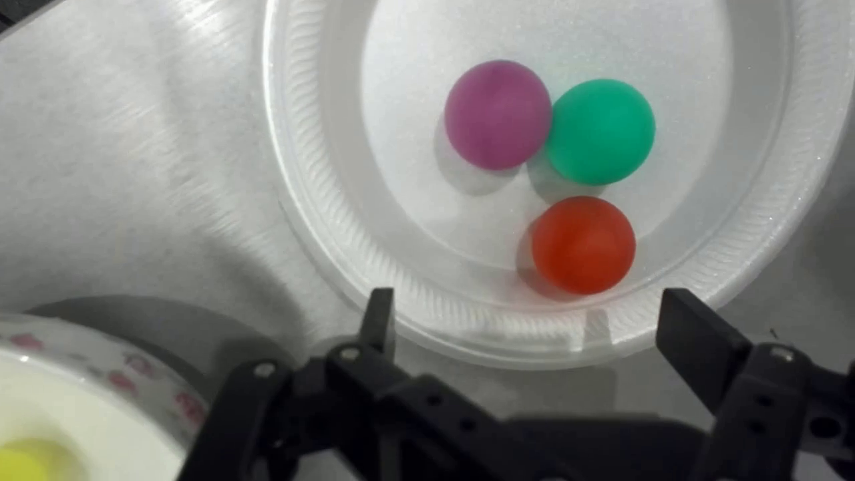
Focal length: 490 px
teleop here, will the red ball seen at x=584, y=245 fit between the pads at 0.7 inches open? Nope.
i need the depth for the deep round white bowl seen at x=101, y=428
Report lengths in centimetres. About 20.6 centimetres.
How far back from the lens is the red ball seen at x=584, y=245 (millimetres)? About 184 millimetres.
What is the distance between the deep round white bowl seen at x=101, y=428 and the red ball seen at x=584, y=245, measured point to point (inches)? About 8.3 inches.
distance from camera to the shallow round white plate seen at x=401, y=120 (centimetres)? About 19.9 centimetres.
